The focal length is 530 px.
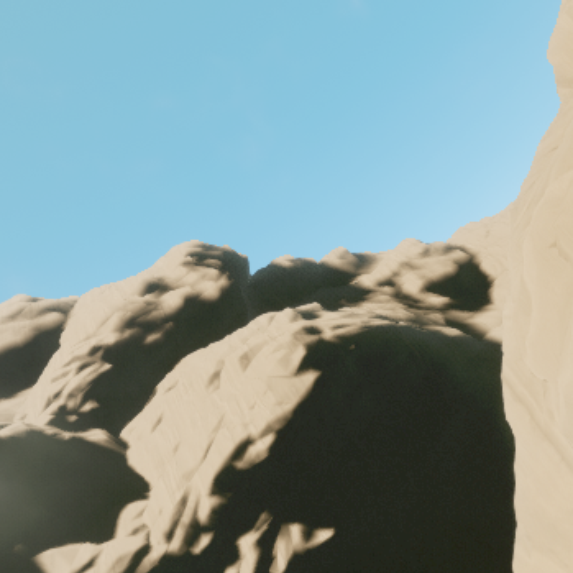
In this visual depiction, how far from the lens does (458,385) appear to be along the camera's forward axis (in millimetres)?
56219

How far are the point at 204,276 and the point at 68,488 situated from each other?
33.4 meters

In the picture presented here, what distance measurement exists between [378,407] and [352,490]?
385 inches

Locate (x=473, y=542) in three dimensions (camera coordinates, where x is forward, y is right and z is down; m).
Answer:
(46.70, 17.06, 22.94)

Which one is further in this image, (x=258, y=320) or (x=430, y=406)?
(x=258, y=320)

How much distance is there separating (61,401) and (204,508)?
25910 mm

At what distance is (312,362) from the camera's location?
176 ft

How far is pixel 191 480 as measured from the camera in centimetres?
4967

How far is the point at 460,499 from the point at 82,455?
39252mm

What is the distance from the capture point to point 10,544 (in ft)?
171

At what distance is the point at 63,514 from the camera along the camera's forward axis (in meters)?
56.2

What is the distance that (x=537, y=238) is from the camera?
1758 centimetres

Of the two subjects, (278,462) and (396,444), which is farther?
(396,444)

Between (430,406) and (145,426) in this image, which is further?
(145,426)

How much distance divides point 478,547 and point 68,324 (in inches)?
2506

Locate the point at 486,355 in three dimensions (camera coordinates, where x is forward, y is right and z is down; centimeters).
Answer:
(6337, 2524, 856)

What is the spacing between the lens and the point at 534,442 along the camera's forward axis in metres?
21.6

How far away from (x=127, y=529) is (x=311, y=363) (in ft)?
71.9

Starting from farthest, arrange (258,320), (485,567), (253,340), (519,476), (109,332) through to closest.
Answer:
(109,332) > (258,320) > (253,340) > (485,567) > (519,476)

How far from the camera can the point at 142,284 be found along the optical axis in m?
81.3

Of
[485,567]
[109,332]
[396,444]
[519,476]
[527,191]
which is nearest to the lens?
[527,191]

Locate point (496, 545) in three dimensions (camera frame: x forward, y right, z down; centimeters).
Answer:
(4611, 1897, 2307)

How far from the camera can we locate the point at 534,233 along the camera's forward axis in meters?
17.9
